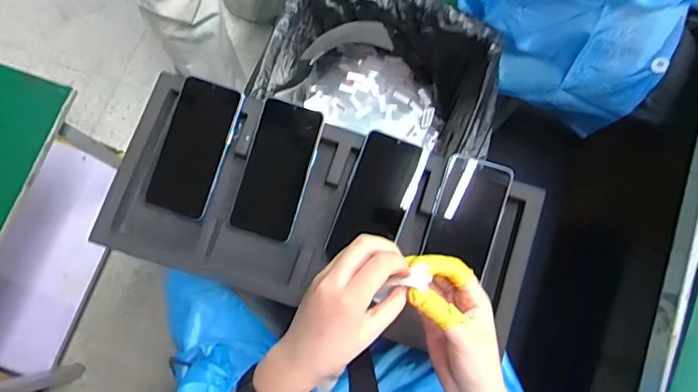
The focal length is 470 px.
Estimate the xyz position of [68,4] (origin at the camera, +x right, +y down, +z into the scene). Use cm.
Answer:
(-78.5, -53.5, 132.4)

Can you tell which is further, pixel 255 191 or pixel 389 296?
pixel 255 191

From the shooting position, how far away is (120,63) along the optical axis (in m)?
1.279

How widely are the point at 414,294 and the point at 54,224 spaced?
102.1 centimetres

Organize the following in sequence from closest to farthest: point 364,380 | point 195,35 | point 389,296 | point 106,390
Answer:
1. point 389,296
2. point 364,380
3. point 195,35
4. point 106,390

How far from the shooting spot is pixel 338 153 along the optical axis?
578 millimetres

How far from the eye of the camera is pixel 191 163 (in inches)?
22.33

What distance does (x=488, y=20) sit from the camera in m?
0.698

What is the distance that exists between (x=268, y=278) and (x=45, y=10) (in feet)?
4.092

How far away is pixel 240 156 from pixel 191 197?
0.075m

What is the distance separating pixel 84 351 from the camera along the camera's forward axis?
3.785 ft

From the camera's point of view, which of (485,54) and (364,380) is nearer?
(364,380)

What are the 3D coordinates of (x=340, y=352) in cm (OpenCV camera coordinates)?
(-0.6, 11.9, 36.2)

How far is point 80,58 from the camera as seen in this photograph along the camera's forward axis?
4.220ft

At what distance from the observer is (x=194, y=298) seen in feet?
2.124

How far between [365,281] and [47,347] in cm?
101.3

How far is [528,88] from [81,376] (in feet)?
3.864

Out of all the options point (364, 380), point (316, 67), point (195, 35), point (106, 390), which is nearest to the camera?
point (364, 380)

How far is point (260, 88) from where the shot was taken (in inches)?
25.77

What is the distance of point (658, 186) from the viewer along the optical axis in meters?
1.000

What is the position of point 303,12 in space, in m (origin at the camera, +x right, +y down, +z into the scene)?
(-0.067, -0.270, 0.696)

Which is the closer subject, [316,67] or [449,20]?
[449,20]

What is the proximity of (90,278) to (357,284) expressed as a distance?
0.948 meters
